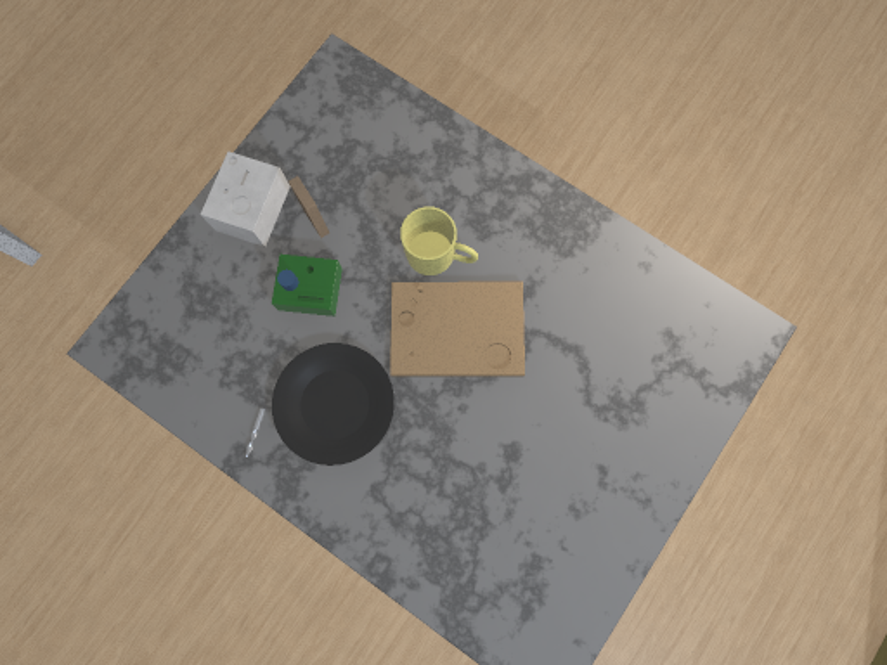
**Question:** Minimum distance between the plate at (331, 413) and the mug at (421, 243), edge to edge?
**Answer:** about 0.155 m

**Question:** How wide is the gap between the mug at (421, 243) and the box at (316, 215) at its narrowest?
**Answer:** about 0.127 m

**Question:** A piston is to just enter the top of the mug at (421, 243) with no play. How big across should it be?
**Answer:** about 0.078 m

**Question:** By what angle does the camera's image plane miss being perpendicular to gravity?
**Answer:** about 12 deg

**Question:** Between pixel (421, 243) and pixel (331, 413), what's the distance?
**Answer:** about 0.312 m

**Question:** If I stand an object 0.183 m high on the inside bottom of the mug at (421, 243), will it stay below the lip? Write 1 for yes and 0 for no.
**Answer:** 0

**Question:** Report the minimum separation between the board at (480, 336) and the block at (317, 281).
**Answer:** about 0.086 m

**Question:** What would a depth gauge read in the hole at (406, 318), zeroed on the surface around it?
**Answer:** about 0.011 m

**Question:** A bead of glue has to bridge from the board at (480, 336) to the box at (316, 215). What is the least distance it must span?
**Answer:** about 0.138 m

